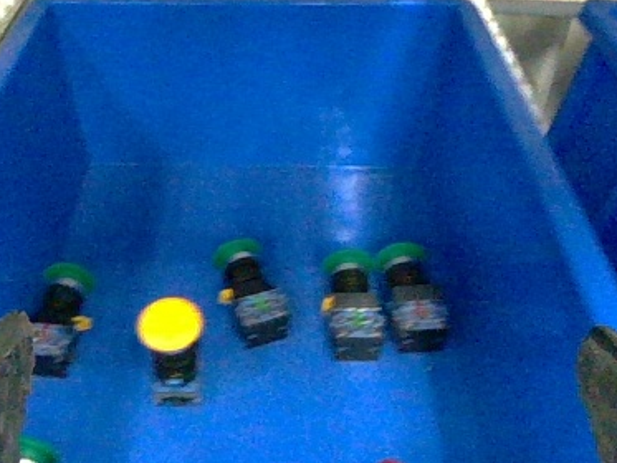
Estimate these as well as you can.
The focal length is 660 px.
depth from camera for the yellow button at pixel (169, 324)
44.0 centimetres
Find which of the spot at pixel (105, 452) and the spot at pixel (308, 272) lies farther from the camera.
The spot at pixel (308, 272)
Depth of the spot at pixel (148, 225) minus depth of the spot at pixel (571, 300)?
24.2 centimetres
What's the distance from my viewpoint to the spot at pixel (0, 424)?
8.5 centimetres
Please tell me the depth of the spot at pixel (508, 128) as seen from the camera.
43.5 centimetres
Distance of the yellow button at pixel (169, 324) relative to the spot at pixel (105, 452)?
9.1 centimetres
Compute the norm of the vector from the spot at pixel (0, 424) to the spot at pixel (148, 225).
50.5 centimetres
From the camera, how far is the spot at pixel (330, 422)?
45.5 centimetres
